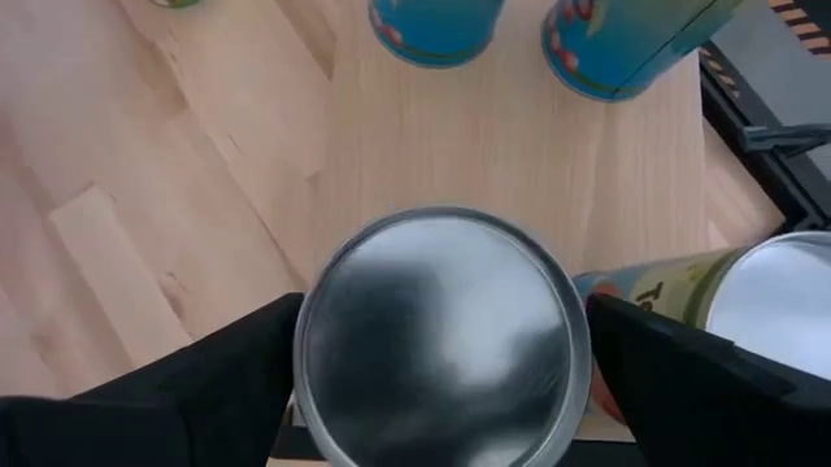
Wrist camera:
<question>Which is closer to the manipulator's fingertips, the neighbour can near (x=760, y=305) or the silver-top can near (x=440, y=340)?
Options: the silver-top can | the neighbour can</question>
<answer>the silver-top can</answer>
